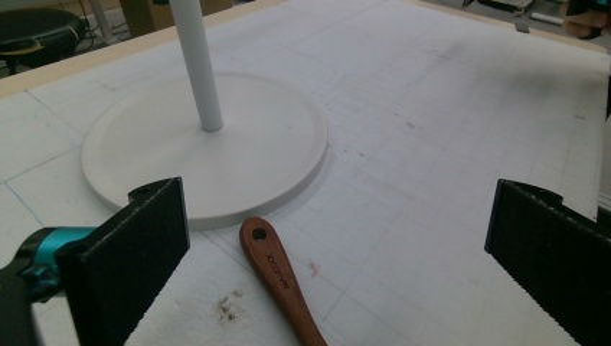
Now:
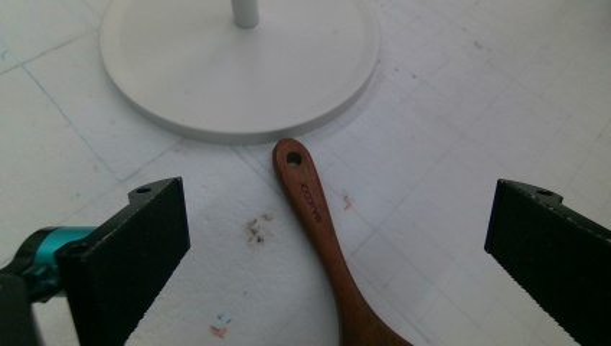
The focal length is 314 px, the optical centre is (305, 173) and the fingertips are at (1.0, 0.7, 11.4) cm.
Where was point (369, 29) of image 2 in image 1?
[317, 122]
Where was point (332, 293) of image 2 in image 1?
out of view
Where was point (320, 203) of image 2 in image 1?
[287, 272]
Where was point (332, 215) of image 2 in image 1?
[299, 282]
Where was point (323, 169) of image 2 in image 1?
[288, 242]
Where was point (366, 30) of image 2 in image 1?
[315, 123]
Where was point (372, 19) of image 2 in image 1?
[319, 114]
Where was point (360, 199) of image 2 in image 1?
[326, 265]
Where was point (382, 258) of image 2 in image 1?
[353, 319]
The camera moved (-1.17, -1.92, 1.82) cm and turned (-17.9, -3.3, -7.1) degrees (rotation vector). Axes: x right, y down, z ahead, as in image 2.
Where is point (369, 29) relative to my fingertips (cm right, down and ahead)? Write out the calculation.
Same point in image 1: (317, 122)
Lens distortion: small
Without the rotation = (317, 122) rotated by (17.9, 3.3, 7.1) degrees = (351, 15)
Parallax in x = 351 - 369 = -18 px
Pixels from centre = 351 - 305 = 46 px
Depth = (focal length · move right - pixels from centre · move ahead) / parallax = (314 · (-1.17) - 46 · 1.82) / (-18) = (-367.38 - 83.72) / (-18) = -451.1 / (-18) = 25.1 cm
Right of the camera = (x - centre x) · depth / focal length = (369 - 305) · 25.1 / 314 = 5.1 cm
Down from the camera = (y - centre y) · depth / focal length = (29 - 173) · 25.1 / 314 = -11.5 cm
Offset = (right, down, depth) - fingertips = (5.1, -11.5, 25.1) - (1.0, 0.7, 11.4) = (4.1, -12.2, 13.7) cm
Would the fingertips close on that exact spot? no
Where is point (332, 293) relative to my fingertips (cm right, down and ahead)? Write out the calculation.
Same point in image 1: out of view, so can't triangulate
Depth by eye ≈ 16.3 cm
Right of the camera = (x - centre x) · depth / focal length = (332 - 305) · 16.3 / 314 = 1.4 cm
Down from the camera = (y - centre y) · depth / focal length = (293 - 173) · 16.3 / 314 = 6.2 cm
Offset = (right, down, depth) - fingertips = (1.4, 6.2, 16.3) - (1.0, 0.7, 11.4) = (0.4, 5.5, 4.9) cm
Would the fingertips close on that exact spot? no
